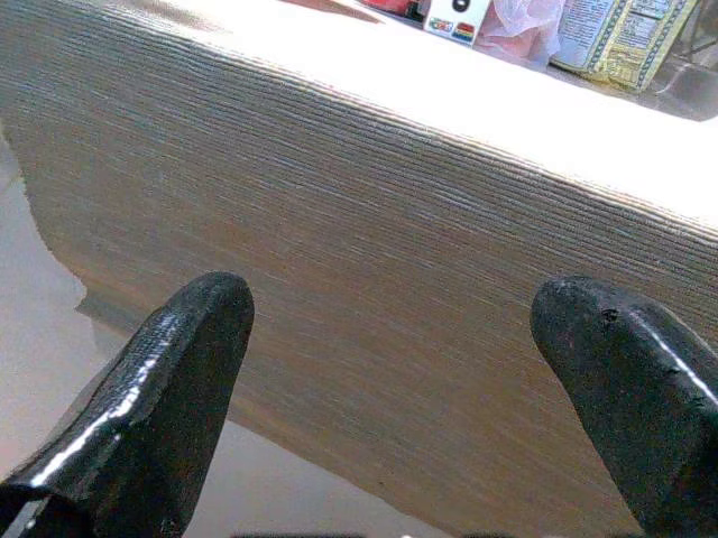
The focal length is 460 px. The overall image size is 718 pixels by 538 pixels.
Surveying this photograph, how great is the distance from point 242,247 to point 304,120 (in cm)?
5.5

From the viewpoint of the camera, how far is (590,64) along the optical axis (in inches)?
15.36

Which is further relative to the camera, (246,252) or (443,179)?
(246,252)

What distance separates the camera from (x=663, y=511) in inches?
2.57

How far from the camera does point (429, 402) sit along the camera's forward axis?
173mm

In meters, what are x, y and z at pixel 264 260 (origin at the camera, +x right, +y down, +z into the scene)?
(-0.034, -0.001, 0.164)

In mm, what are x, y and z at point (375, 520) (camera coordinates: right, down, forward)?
(10, 138, 243)

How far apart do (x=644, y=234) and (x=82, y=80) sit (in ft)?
0.58

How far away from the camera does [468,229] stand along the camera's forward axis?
0.13 metres

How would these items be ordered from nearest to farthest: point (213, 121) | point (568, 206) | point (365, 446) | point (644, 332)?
point (644, 332), point (568, 206), point (213, 121), point (365, 446)

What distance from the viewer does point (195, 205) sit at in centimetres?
16.2

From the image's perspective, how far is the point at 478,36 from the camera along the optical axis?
0.39 meters

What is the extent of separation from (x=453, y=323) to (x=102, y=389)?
10.9 cm

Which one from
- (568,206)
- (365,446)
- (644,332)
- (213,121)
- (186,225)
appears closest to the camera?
(644,332)

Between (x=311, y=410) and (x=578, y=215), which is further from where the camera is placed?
(x=311, y=410)

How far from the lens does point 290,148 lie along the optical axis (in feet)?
0.45

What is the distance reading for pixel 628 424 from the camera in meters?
0.07

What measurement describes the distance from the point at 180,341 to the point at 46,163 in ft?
0.51

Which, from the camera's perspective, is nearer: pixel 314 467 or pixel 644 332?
pixel 644 332

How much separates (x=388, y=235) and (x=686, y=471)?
3.68 inches

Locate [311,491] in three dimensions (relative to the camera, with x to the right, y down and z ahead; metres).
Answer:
(-0.026, 0.128, 0.254)

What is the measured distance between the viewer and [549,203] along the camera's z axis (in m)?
0.12

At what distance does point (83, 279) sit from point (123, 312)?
2.4 cm
